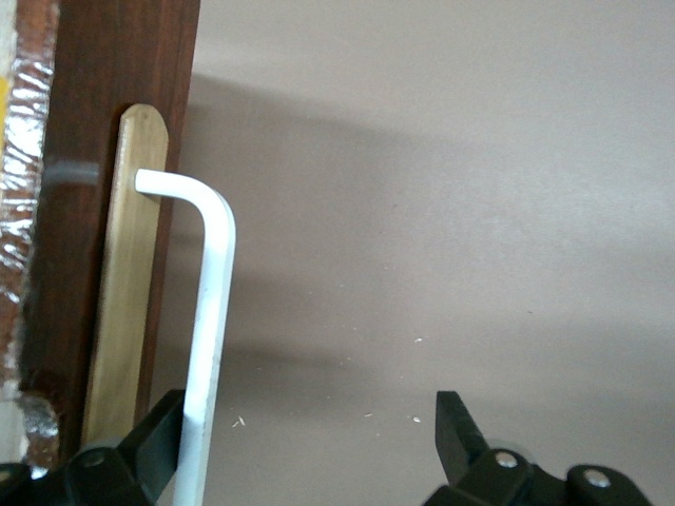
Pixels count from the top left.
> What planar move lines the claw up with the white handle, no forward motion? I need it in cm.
5.2 cm to the left; 8.9 cm up
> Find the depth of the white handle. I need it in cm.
Roughly 13.3 cm
